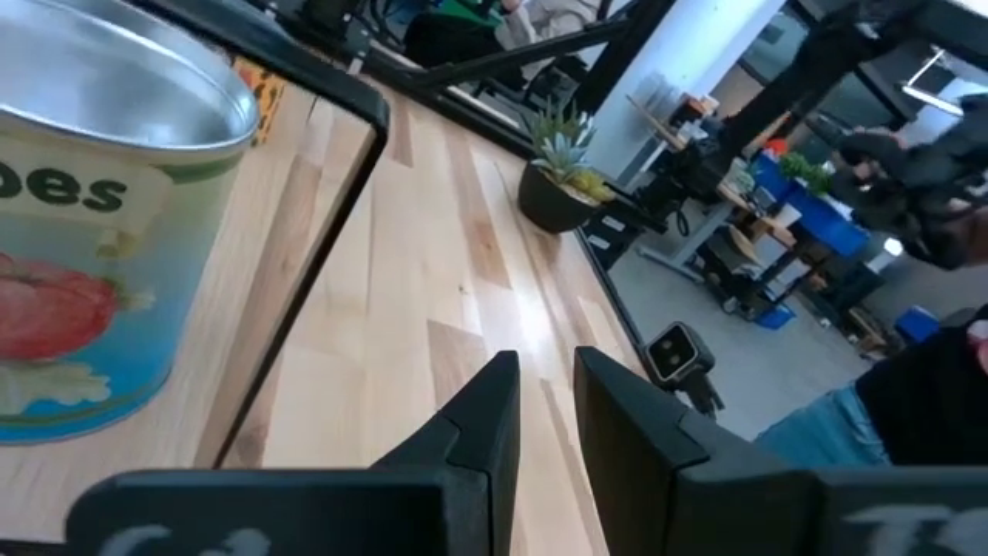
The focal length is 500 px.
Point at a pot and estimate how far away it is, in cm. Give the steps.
Position in the image: (553, 209)
Edges: (521, 186), (580, 224)
Apparent size = sqrt((580 - 521)^2 + (224 - 186)^2) = 70 px
Physical size ≈ 8.3 cm
Depth = focal length * physical size / apparent size = 500 * 8.3 / 70 = 59.3 cm
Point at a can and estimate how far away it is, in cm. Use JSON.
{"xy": [128, 107], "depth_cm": 10.9}
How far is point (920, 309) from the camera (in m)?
3.636
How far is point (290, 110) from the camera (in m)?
0.369
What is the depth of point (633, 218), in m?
0.880
